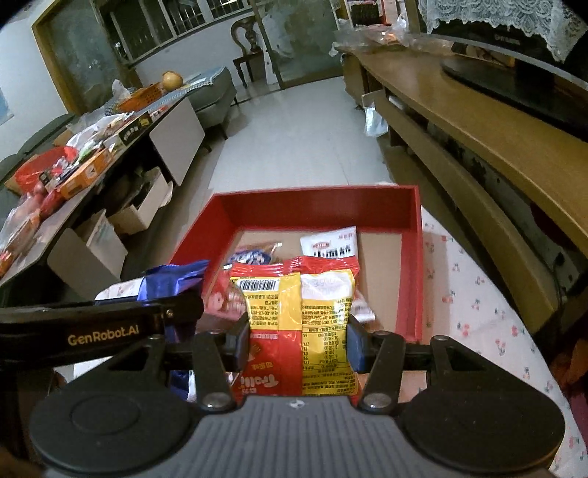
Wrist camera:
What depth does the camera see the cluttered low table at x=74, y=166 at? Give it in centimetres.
70.4 centimetres

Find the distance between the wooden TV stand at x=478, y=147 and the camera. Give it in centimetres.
24.6 centimetres

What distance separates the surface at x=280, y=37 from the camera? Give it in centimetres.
195.4 centimetres

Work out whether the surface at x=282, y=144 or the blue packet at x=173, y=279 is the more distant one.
the surface at x=282, y=144

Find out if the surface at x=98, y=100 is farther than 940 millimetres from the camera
yes

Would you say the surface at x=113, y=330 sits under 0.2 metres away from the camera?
yes

